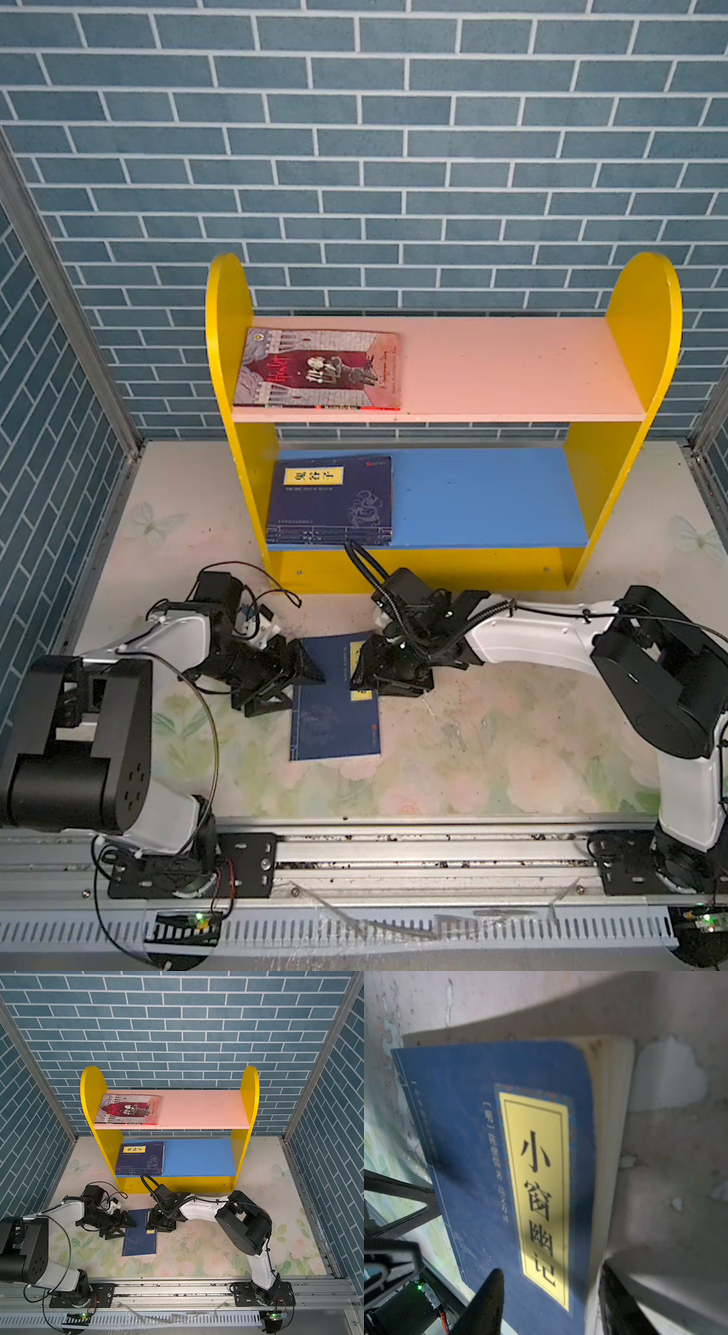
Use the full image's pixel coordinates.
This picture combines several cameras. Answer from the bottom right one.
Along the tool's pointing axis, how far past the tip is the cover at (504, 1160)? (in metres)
0.010 m.
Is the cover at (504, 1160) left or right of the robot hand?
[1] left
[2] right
[1]
